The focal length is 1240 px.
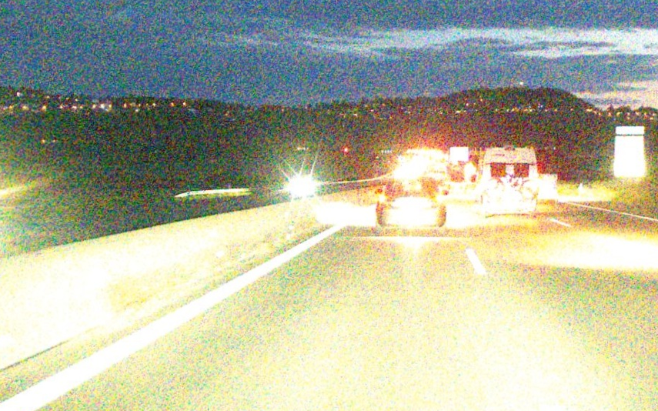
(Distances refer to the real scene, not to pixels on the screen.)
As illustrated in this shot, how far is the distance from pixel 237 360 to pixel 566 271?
35.6ft

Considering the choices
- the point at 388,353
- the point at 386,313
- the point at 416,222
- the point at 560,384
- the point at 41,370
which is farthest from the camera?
the point at 416,222

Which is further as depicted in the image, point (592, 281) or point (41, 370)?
point (592, 281)

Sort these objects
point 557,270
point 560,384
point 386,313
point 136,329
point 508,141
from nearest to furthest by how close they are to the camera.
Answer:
1. point 560,384
2. point 136,329
3. point 386,313
4. point 557,270
5. point 508,141

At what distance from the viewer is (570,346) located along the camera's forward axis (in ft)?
37.1

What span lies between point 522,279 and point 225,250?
5.18 meters

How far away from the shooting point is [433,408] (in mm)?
8329

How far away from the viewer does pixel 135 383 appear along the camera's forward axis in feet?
31.1

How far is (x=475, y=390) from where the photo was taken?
908 centimetres

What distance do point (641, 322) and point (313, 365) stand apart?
4576 millimetres

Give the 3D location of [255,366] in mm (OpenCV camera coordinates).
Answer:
(-586, 1243, 10223)

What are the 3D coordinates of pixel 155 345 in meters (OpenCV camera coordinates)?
(-1.55, 1.21, 11.49)

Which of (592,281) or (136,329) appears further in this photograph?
(592,281)

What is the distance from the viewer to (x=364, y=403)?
28.3ft

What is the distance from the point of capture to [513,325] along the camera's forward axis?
42.5 feet

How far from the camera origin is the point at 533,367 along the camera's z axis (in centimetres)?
1011

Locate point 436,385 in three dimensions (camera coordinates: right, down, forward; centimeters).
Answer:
(80, 127, 920)

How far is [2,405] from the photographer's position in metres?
8.48

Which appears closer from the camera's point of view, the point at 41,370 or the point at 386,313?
the point at 41,370

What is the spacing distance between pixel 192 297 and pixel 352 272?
177 inches

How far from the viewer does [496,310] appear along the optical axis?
1437 centimetres

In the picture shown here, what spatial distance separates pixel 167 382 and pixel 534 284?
366 inches

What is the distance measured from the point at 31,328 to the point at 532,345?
14.5ft
